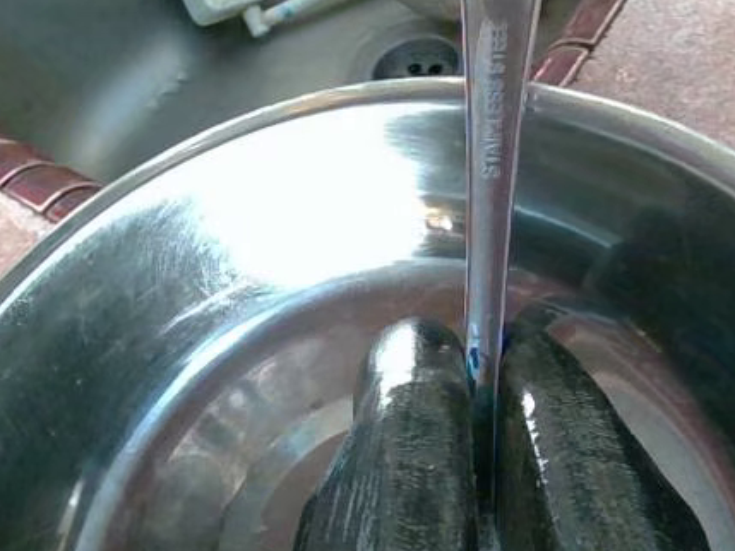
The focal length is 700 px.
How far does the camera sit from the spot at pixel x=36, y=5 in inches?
14.5 inches

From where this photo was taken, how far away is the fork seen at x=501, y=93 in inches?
3.5 inches

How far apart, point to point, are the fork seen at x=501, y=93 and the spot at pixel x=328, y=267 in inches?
2.6 inches

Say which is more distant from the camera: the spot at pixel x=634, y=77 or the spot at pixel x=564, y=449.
the spot at pixel x=634, y=77

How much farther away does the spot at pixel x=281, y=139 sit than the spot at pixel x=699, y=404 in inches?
1.0 inches

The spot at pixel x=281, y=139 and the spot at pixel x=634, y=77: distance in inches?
3.0 inches

